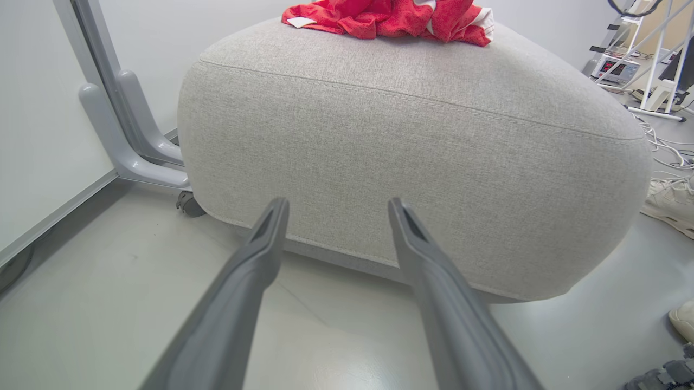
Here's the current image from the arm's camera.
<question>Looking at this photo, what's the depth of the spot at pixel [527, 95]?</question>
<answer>9.9in.</answer>
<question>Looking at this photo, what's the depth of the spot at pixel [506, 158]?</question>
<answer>9.6in.</answer>
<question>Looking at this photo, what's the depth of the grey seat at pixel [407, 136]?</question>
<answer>10.1in.</answer>
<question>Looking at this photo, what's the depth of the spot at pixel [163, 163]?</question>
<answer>22.8in.</answer>
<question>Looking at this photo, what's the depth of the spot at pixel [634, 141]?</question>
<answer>9.4in.</answer>
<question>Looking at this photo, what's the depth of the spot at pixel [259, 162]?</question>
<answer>12.0in.</answer>
